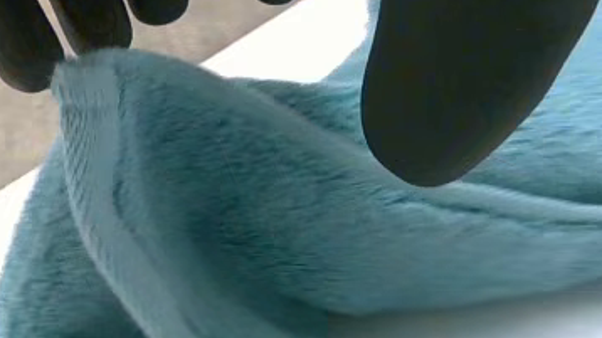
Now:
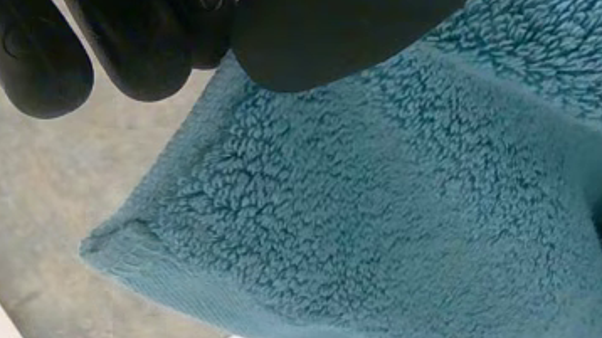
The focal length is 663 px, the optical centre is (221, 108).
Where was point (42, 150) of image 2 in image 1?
out of view
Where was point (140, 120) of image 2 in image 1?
out of view
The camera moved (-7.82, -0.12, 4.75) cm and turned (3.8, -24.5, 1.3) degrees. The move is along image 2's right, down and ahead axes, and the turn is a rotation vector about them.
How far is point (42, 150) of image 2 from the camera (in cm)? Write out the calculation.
Same point in image 1: out of view, so can't triangulate
Depth by eye ≈ 62.6 cm
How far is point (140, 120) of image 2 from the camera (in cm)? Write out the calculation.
Same point in image 1: out of view, so can't triangulate
Depth by eye ≈ 62.5 cm
